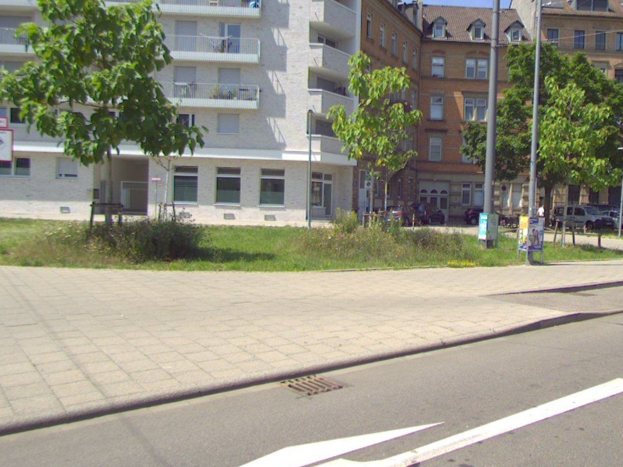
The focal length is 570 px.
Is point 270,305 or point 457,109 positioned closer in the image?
point 270,305

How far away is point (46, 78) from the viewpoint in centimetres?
1181

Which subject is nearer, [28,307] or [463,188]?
[28,307]

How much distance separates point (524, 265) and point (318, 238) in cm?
542

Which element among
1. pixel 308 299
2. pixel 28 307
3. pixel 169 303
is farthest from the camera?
pixel 308 299

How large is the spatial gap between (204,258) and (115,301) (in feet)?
17.2

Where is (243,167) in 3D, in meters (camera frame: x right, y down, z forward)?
(-4.27, -4.06, 36.77)

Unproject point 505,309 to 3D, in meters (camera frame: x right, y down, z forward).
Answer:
(2.89, 1.09, 8.25)

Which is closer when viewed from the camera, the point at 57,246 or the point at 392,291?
the point at 392,291

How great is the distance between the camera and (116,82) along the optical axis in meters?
12.3

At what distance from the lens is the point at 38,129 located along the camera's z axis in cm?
1224

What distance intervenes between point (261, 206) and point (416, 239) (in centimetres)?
2277

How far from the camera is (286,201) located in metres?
36.7

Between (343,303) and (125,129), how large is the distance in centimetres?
725

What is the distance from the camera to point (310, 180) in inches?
1466

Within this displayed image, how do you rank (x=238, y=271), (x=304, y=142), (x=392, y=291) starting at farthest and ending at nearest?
(x=304, y=142), (x=238, y=271), (x=392, y=291)

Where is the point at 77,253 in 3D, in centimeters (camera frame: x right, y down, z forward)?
(-462, 38, 1189)

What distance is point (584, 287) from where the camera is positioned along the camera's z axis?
11643mm

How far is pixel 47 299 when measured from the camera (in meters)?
7.84

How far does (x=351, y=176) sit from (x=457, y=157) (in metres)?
15.5

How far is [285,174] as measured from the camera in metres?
36.6

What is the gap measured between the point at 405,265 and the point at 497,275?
6.66 feet

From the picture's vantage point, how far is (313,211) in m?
37.6
